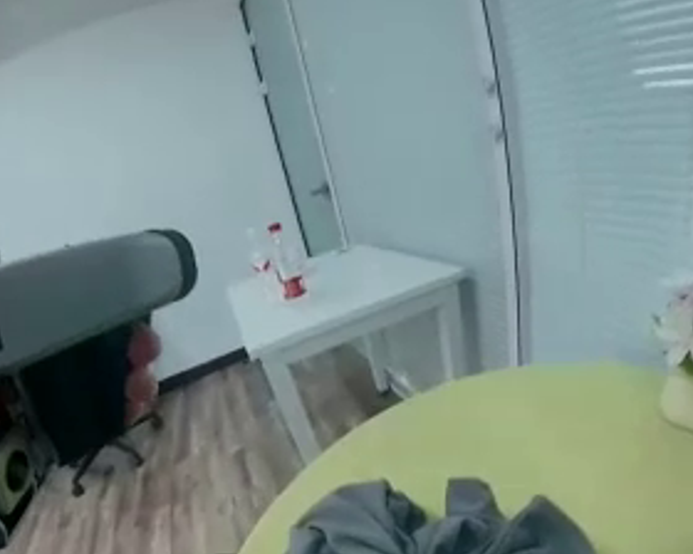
I want to know how far the point at <580, 139> is from the camera. Answer: 60.6 centimetres
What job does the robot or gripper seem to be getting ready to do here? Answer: It seems to be about to handle or fold the crumpled gray cloth on the round table.
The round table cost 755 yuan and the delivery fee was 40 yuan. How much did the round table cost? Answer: The round table cost 755 yuan.
Could you check if the point at <627, 463> is closer to the camera than 20 centimetres? Yes or no? Answer: No
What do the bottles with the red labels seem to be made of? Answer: Clear plastic
Work out how far the point at <466, 340> is from the point at <394, 518>. Answer: 89.8 centimetres
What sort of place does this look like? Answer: An office-like room
